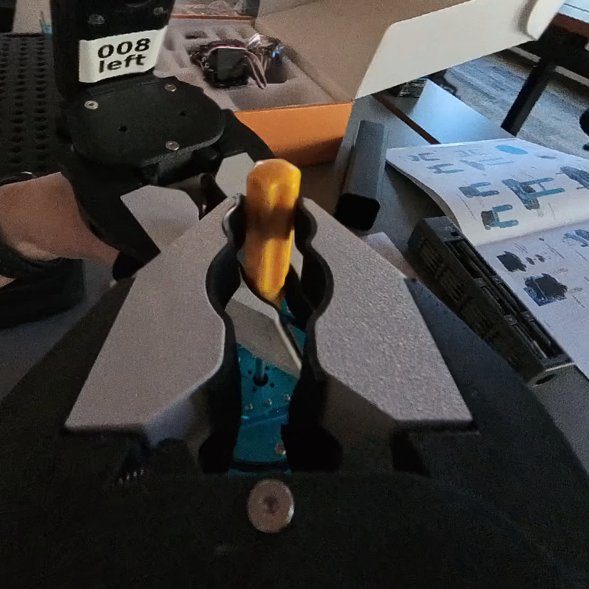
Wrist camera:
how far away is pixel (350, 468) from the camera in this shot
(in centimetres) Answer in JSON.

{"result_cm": 6.2}

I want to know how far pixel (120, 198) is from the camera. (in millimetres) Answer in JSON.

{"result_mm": 151}

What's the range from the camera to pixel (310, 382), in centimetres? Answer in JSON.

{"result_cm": 8.1}

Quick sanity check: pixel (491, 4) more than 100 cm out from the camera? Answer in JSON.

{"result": false}

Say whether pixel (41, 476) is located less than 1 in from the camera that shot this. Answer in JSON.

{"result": false}

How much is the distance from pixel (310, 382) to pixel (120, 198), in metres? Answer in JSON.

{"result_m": 0.117}

